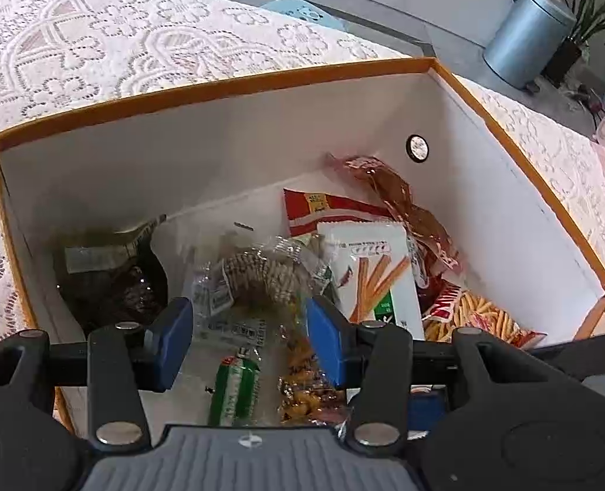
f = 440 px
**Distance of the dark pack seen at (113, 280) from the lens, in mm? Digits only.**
218

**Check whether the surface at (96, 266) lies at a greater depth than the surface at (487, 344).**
yep

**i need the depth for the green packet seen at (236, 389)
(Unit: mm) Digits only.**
208

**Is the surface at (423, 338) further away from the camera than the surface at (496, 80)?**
nope

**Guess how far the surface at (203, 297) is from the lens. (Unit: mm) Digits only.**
223

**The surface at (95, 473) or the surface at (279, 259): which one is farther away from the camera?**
surface at (279, 259)

